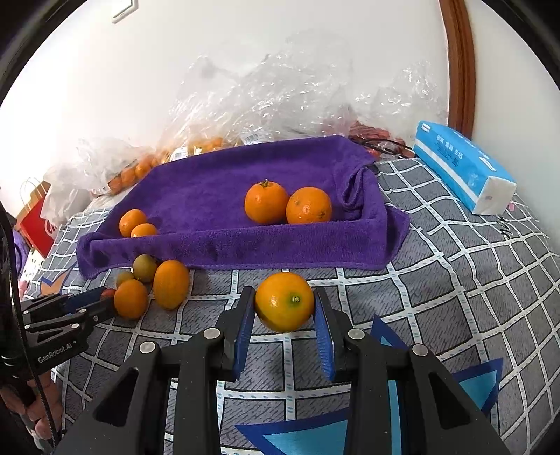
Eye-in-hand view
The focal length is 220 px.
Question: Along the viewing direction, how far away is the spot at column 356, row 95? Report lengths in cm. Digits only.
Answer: 36.0

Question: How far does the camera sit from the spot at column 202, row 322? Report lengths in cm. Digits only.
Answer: 14.3

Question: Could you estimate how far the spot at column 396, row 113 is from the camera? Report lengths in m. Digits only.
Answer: 0.319

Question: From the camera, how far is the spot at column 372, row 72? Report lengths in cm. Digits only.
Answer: 33.6

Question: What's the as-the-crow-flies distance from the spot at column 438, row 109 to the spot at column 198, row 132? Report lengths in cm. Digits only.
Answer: 47.6

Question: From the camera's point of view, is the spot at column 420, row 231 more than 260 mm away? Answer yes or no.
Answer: No.

